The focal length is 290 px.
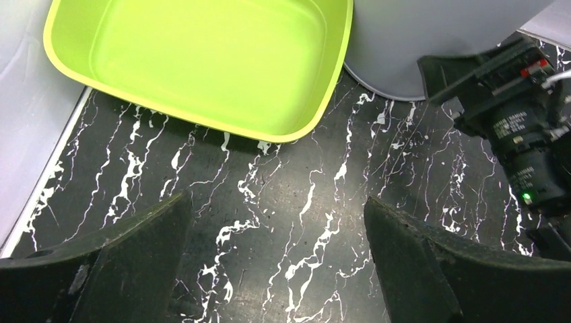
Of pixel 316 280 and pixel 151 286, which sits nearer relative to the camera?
pixel 151 286

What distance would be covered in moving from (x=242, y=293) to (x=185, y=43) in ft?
1.224

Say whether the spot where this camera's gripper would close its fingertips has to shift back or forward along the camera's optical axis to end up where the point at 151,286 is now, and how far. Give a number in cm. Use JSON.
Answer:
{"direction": "back", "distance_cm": 4.5}

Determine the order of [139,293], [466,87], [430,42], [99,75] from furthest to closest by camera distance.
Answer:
[99,75] → [430,42] → [466,87] → [139,293]

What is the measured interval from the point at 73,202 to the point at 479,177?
0.605 meters

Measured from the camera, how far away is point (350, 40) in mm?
428

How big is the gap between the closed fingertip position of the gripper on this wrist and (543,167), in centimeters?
27.3

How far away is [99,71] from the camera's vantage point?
405 mm

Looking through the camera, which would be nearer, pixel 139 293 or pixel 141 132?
pixel 139 293

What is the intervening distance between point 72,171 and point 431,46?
1.615 feet

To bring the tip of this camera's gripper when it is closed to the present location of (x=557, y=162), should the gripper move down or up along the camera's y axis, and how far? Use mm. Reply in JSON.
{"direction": "up", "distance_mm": 20}

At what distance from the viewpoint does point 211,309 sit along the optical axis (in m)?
0.386

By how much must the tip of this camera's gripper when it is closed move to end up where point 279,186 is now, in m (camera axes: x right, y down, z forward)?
(0.001, 0.013, 0.275)

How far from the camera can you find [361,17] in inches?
15.03

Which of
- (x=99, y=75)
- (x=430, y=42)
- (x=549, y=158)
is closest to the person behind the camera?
(x=549, y=158)

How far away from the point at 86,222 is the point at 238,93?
0.899 ft

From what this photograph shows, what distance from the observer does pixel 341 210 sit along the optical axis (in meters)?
0.429

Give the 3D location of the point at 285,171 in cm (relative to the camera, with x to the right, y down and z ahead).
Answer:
(0.8, 1.0, 42.9)

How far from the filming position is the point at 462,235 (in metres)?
0.446

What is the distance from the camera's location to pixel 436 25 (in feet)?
1.037

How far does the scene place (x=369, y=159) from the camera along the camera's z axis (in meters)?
0.448

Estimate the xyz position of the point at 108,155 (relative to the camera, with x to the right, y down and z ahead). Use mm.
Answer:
(-240, -13, 403)

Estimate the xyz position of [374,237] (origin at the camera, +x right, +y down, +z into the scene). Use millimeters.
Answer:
(43, 33, 133)

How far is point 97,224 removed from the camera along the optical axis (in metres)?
0.387

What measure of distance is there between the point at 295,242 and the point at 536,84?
0.323 m

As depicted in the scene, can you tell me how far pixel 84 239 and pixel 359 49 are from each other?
16.47 inches

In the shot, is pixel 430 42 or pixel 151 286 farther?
pixel 430 42
